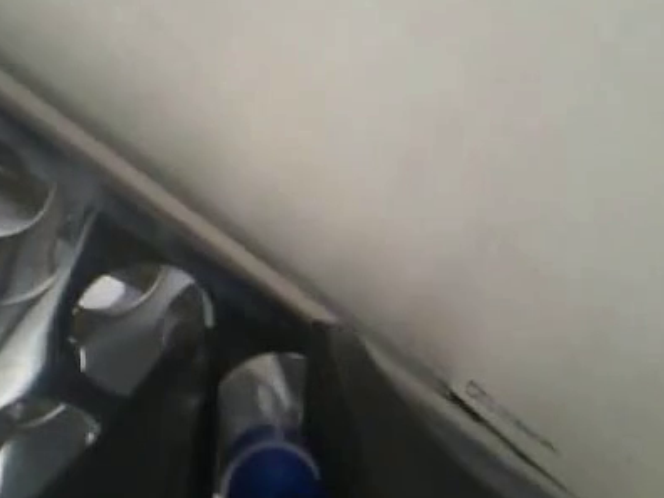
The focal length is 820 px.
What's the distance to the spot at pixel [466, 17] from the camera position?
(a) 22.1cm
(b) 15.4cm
a

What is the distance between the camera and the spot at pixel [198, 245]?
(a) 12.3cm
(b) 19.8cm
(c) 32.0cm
a

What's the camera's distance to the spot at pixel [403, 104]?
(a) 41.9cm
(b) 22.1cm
b

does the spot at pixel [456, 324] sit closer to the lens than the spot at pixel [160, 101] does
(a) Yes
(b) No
b

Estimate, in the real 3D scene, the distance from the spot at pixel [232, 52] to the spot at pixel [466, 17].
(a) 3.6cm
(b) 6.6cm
b

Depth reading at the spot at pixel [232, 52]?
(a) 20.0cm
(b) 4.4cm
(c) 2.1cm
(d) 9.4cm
a

